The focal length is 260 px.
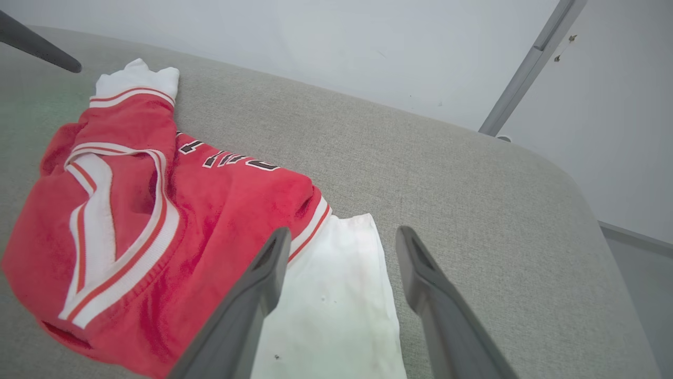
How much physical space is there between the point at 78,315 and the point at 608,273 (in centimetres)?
46.3

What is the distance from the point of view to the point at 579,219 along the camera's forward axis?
0.324m

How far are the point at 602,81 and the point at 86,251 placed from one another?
803 mm

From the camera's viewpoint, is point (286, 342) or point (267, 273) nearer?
point (267, 273)

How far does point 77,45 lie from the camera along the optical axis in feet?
1.331

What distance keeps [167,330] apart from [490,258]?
0.268 m

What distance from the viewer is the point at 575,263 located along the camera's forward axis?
0.890ft

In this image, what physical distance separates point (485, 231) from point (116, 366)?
33.1 centimetres

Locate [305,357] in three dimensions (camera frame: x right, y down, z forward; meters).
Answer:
(-0.021, 0.119, 0.179)

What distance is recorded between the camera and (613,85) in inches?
19.18

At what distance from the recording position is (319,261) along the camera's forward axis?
8.30 inches

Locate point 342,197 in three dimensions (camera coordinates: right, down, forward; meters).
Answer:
(0.006, 0.009, 0.259)

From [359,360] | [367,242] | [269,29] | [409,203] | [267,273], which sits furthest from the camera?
[269,29]

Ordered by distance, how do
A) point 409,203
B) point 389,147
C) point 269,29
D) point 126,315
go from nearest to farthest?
point 126,315 → point 409,203 → point 389,147 → point 269,29

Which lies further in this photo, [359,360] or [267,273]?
[359,360]

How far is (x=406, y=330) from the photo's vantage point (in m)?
0.197

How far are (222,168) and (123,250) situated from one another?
93 mm

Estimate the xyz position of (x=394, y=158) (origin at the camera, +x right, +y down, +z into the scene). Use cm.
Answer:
(7.0, -3.6, 31.4)

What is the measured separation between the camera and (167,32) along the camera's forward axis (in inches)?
21.01

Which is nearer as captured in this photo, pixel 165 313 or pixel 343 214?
pixel 165 313

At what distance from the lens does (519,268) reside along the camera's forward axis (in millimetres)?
249

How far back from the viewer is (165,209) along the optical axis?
17.3 centimetres

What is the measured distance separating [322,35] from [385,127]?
0.850 feet
